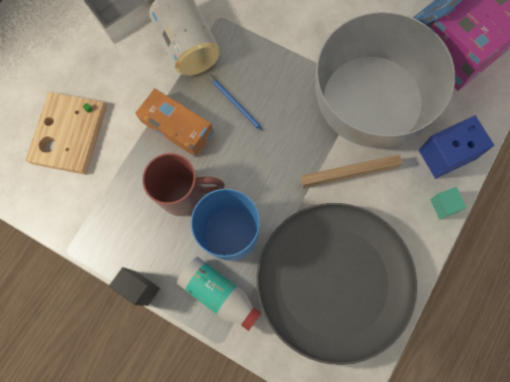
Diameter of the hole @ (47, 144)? 2.6 centimetres
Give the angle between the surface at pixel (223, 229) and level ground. 0 deg
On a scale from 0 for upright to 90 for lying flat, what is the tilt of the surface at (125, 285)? 90 deg
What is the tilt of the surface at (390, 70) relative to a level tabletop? 0 deg
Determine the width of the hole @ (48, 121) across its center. 1.5 centimetres
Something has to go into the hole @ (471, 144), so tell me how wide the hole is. 1.0 centimetres
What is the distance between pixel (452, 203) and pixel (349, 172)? 14.7 centimetres
